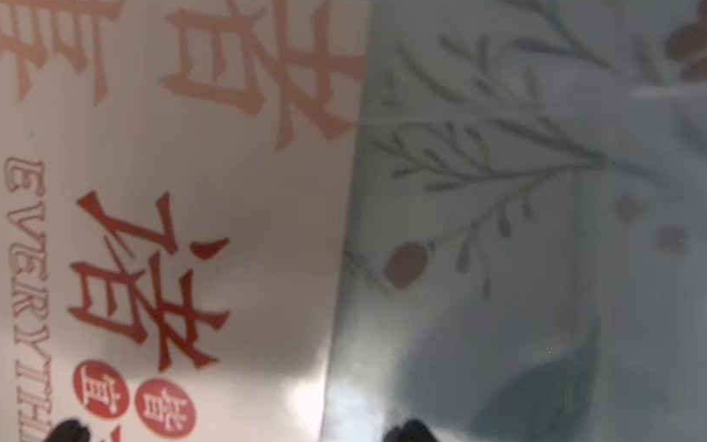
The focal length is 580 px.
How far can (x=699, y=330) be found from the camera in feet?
0.318

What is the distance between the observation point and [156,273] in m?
0.102

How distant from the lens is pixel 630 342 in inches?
3.90

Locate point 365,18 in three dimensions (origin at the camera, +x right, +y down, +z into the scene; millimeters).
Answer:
(1, -28, 85)

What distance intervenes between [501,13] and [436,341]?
5.1 centimetres

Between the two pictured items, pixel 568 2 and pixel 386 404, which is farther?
pixel 386 404

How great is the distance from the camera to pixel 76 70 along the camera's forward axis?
90 mm

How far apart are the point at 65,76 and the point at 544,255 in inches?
3.22

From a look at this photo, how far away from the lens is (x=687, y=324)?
0.317 ft

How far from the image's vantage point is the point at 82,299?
10.6 cm

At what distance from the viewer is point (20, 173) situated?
0.322 ft

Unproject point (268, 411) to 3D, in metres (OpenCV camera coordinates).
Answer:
(-0.017, 0.032, 0.112)

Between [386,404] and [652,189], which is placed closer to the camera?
[652,189]

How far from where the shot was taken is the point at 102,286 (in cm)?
10.4

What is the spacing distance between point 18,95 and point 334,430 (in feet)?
0.267

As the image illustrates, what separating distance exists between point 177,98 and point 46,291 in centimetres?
4.7

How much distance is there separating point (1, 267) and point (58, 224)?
1.8 cm

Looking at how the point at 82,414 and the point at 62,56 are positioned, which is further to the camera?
the point at 82,414

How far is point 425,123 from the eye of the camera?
0.090 meters

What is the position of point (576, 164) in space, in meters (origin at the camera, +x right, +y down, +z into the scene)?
(0.031, -0.008, 0.090)
